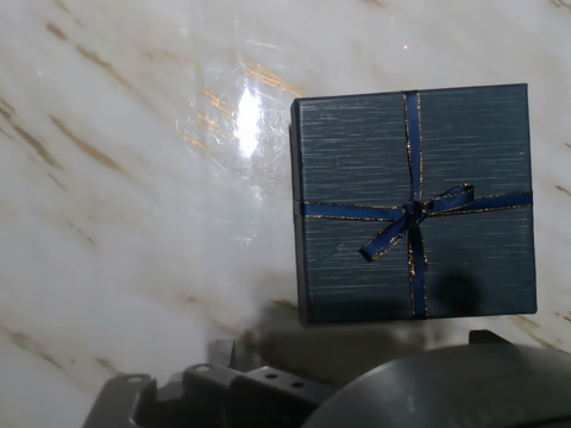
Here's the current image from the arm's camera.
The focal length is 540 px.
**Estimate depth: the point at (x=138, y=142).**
42.1 cm

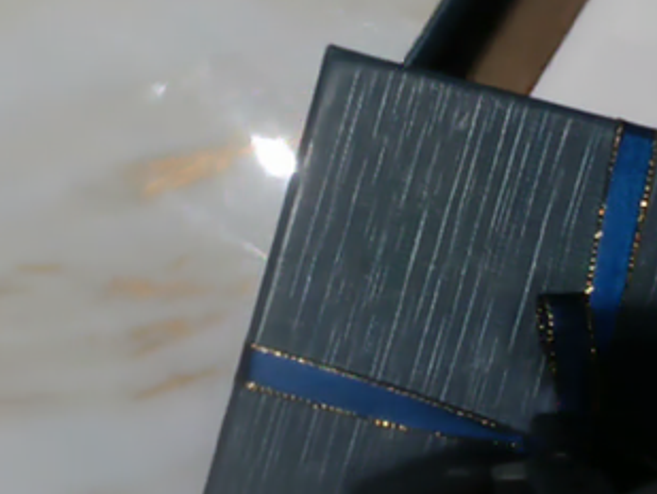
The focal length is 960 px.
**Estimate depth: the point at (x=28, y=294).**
35.8 cm

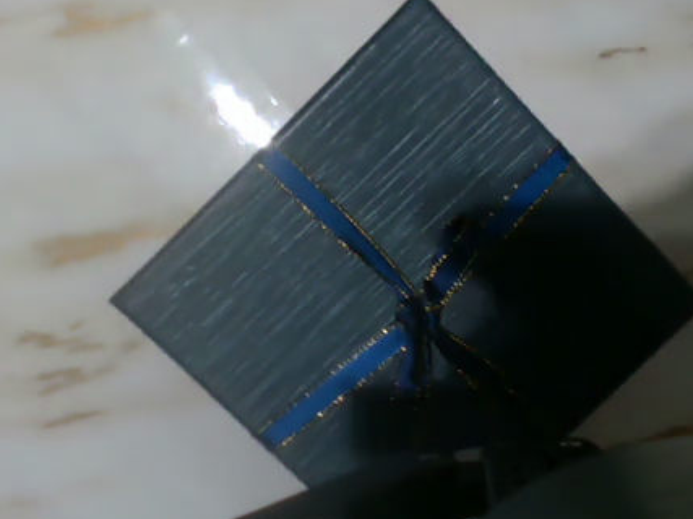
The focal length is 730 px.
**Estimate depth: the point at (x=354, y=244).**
25.6 cm

